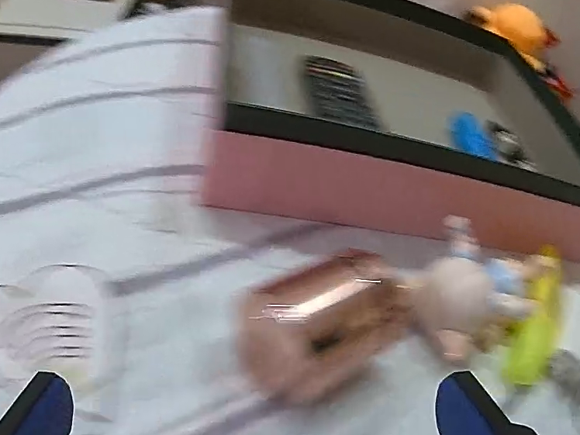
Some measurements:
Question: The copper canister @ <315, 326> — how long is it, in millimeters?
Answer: 66 mm.

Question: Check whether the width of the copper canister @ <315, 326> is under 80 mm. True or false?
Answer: True.

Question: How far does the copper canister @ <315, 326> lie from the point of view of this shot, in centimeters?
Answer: 15 cm.

